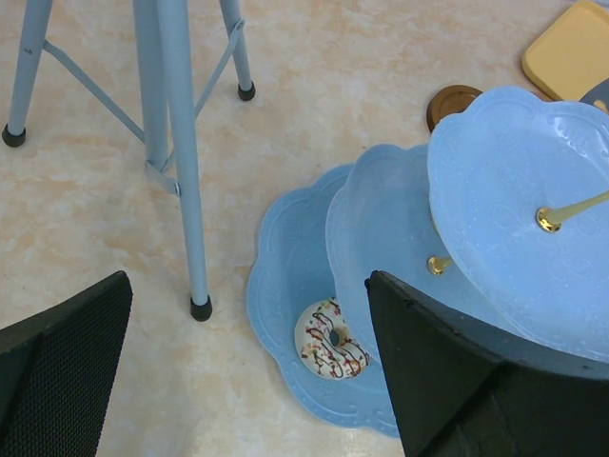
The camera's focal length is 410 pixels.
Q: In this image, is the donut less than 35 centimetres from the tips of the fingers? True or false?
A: True
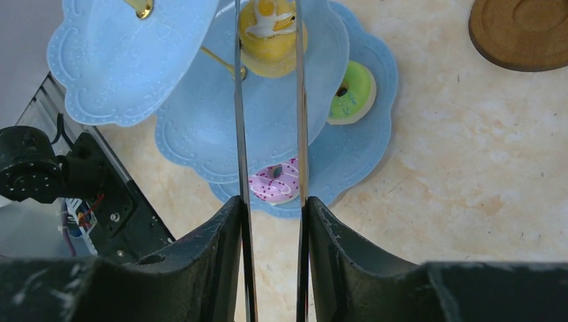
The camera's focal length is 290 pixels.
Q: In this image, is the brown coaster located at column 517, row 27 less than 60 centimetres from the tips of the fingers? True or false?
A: True
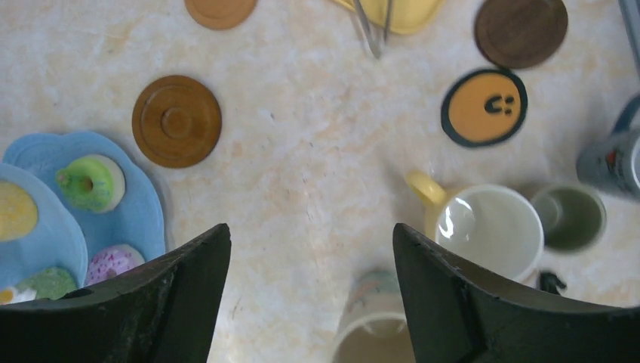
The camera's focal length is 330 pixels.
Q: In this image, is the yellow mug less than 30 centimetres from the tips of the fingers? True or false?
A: True
